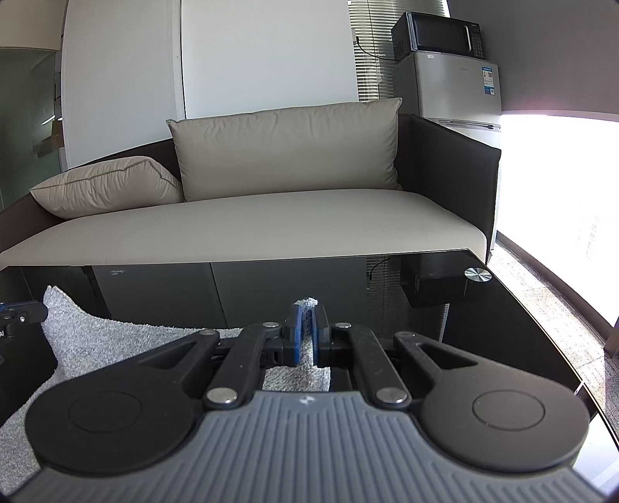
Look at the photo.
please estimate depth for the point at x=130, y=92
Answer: I'd estimate 1107 mm.
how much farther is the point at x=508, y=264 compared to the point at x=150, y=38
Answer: Around 282 mm, I think.
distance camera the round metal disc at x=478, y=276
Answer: It's 346 mm away.
